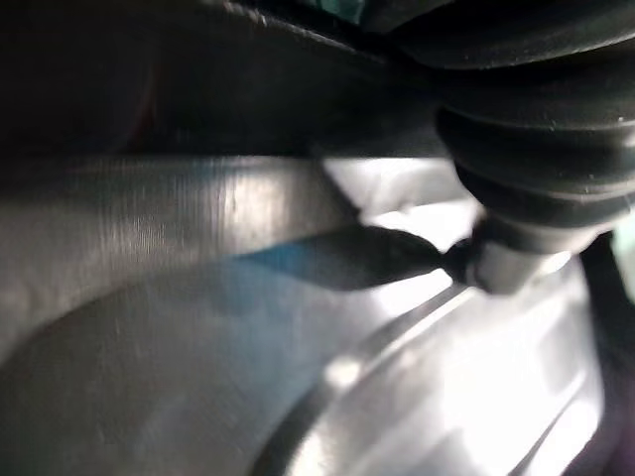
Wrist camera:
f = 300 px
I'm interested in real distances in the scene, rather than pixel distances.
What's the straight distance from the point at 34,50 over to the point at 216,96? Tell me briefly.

Best guess: 2.9 centimetres.

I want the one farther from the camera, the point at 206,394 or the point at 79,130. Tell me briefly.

The point at 206,394 sits farther back.

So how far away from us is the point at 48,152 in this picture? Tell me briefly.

6.1 centimetres, roughly.

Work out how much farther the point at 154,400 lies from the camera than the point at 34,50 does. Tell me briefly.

Just about 3.1 centimetres.

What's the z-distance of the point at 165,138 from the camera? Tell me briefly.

The camera is 6.8 centimetres from the point at 165,138.

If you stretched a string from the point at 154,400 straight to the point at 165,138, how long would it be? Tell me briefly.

Best guess: 6.5 centimetres.

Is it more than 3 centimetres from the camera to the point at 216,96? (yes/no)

Yes.

